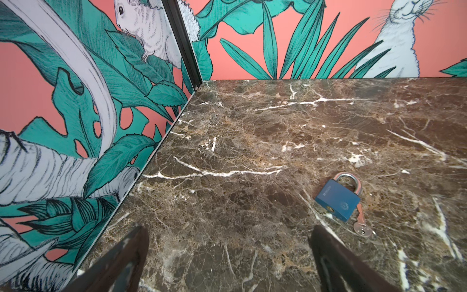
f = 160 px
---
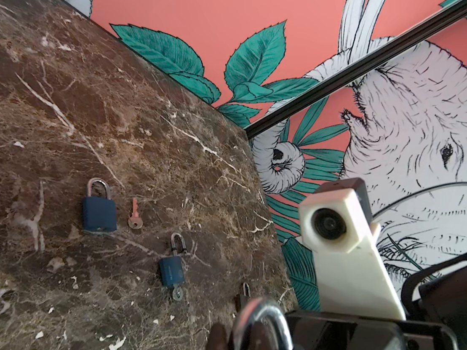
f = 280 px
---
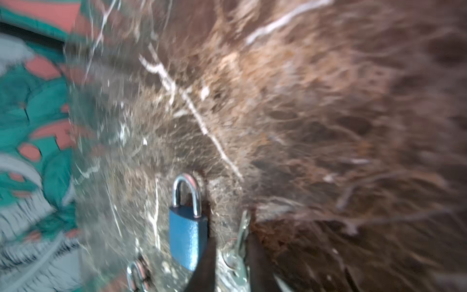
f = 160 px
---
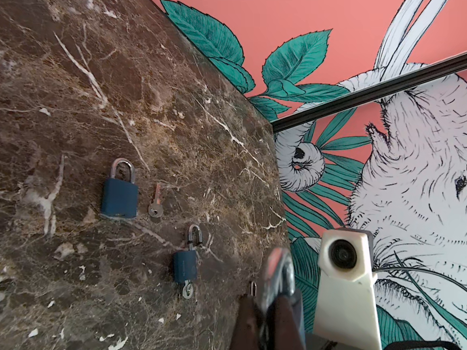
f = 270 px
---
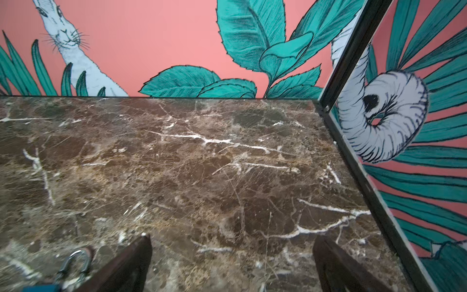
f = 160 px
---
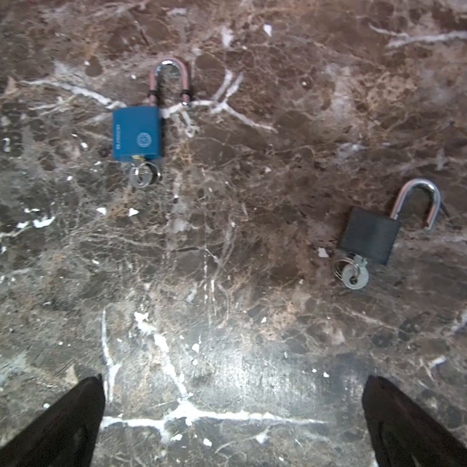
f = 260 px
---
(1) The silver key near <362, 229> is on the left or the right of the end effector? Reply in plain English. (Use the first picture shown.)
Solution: right
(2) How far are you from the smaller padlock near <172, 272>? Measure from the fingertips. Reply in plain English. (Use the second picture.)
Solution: It measures 32.2 cm.
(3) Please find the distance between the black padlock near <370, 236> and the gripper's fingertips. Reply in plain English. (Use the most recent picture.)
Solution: Close to 12.7 cm.
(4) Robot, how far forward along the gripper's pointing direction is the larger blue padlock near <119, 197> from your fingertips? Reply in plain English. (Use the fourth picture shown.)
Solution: The larger blue padlock near <119, 197>: 18.5 cm.
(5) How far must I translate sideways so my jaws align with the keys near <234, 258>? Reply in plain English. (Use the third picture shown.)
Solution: Roughly 0.3 cm to the right.
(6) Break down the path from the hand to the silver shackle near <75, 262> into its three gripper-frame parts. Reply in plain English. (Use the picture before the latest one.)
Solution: 20.6 cm to the left, 13.3 cm down and 7.3 cm forward to reach the silver shackle near <75, 262>.
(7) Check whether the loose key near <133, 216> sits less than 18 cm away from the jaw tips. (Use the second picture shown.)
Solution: no
